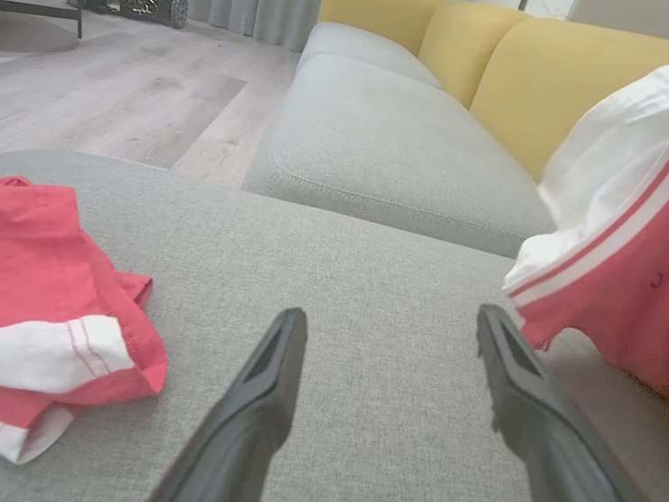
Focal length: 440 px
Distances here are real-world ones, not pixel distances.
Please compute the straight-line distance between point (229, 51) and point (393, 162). 2.463 m
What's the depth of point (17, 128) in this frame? 1.249 m
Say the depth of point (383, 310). 0.312 m
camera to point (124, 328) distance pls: 0.225 m
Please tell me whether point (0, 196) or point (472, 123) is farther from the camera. point (472, 123)
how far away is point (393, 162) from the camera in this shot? 0.681 m
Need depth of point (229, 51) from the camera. 2.787 m
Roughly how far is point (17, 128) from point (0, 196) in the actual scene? 1.247 m
